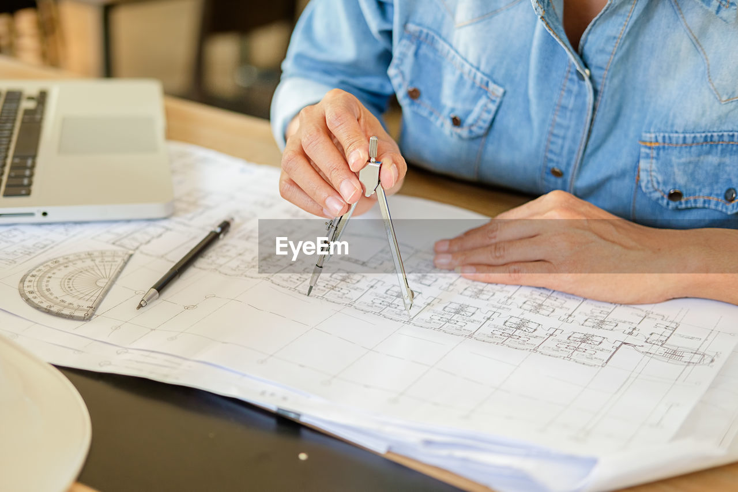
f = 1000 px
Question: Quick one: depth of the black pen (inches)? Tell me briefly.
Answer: Roughly 29.0 in.

